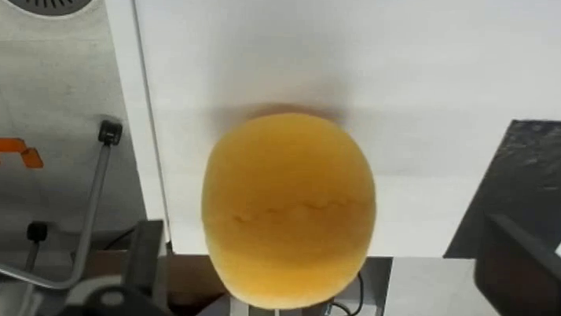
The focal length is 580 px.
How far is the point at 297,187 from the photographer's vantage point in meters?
0.188

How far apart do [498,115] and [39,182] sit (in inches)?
53.96

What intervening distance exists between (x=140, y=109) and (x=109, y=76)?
3.405 feet

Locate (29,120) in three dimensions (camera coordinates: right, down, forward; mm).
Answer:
(-572, -86, 1266)

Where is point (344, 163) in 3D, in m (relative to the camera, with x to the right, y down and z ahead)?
(0.021, 0.002, 0.195)

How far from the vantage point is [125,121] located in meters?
1.276

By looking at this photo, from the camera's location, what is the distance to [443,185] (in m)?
0.246

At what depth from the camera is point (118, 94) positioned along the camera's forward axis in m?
1.226

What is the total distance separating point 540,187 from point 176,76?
0.505 ft

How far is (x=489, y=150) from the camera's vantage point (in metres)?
0.232

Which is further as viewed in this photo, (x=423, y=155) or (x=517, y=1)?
(x=423, y=155)

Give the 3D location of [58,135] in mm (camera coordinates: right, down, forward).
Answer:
(-516, -53, 1297)

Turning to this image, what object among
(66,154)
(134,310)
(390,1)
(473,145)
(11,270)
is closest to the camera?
(134,310)

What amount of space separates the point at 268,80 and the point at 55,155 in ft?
4.109

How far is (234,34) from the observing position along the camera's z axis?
0.193 m

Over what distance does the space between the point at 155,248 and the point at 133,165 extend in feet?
4.103

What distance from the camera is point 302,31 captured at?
193 millimetres

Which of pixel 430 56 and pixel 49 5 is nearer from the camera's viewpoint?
pixel 430 56

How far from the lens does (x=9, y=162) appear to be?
1.352m

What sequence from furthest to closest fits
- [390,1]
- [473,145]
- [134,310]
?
[473,145] → [390,1] → [134,310]

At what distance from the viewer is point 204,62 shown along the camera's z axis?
7.89 inches

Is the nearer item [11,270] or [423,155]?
[423,155]

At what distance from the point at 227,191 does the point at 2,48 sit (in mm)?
1117
